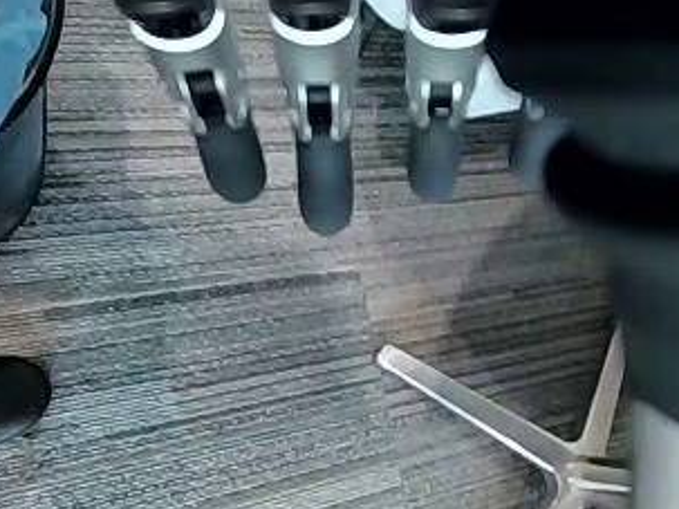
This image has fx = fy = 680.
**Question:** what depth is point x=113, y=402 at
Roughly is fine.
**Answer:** 57 centimetres from the camera.

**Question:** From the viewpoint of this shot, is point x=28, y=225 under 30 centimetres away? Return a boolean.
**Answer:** False

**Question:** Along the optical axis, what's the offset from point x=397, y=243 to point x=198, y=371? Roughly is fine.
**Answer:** Just about -9 centimetres.

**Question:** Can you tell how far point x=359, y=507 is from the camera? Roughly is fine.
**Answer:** Somewhere near 62 centimetres.

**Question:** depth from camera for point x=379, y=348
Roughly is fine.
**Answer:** Somewhere near 66 centimetres.

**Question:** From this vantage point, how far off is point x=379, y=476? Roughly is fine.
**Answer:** About 63 centimetres.

